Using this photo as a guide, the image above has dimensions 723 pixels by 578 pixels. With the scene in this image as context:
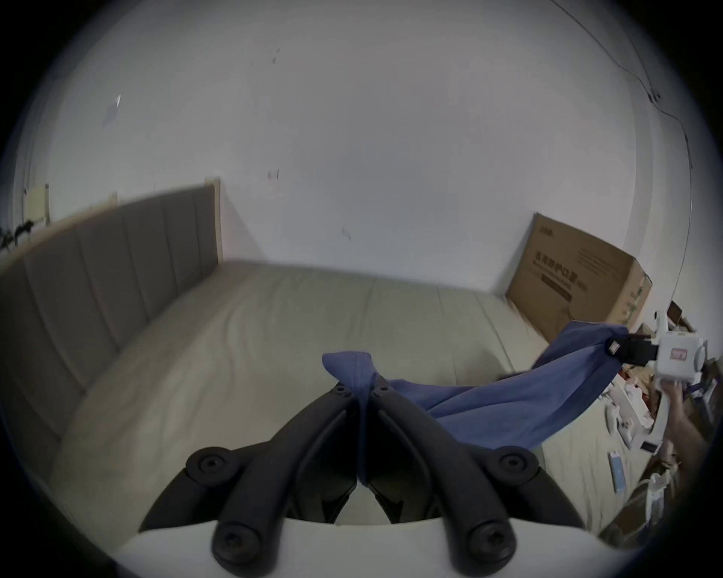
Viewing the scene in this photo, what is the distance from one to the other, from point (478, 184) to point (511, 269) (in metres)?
0.503

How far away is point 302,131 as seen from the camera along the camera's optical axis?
661 mm

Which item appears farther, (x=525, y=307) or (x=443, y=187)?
(x=525, y=307)

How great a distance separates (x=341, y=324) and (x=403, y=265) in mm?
473

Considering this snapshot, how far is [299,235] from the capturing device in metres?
0.868

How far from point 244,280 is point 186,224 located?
0.309 meters

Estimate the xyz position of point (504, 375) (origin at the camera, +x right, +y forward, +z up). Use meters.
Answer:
(0.405, 0.492, -0.244)

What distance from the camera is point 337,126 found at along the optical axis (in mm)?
660

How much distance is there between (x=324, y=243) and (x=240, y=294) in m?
0.409

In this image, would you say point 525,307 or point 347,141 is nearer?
point 347,141

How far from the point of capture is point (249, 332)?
50.5 centimetres

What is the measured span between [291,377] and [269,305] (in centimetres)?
29.2

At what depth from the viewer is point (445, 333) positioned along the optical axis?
2.112ft

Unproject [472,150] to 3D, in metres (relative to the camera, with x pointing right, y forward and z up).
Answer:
(0.465, 0.699, 0.589)

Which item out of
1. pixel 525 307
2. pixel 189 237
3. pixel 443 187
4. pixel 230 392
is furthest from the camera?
pixel 525 307

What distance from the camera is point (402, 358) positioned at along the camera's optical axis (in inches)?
20.45

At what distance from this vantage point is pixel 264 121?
2.038ft

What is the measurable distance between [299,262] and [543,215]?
122.4 cm

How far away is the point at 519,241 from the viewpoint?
90.2 cm

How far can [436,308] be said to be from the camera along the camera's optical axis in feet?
2.550

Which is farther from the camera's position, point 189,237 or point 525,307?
point 525,307

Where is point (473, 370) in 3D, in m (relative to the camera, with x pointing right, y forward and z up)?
(0.301, 0.502, -0.218)

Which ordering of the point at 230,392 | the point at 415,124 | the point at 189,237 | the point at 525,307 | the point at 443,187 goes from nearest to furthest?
the point at 230,392 → the point at 189,237 → the point at 415,124 → the point at 443,187 → the point at 525,307
